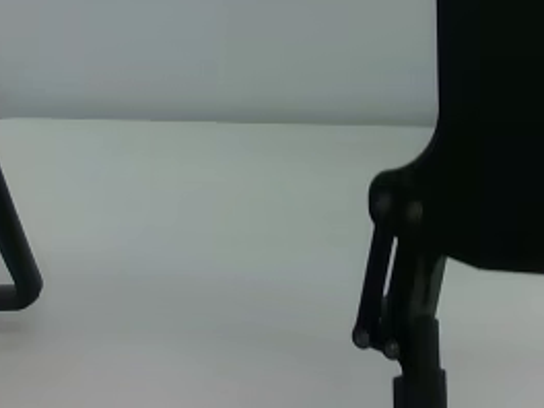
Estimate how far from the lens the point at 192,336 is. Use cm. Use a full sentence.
Measured from the camera, the point at 192,336 is 58.7 centimeters away.

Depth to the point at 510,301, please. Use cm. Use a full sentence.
From the lens, the point at 510,301 is about 61.5 centimeters away.

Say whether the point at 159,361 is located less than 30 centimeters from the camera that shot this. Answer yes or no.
No.

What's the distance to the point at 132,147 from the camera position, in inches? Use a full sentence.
The distance between the lens and the point at 132,147 is 33.5 inches.

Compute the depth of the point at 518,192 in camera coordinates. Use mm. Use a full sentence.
Measured from the camera, the point at 518,192 is 348 millimeters away.

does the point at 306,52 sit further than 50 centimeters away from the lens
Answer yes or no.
Yes.

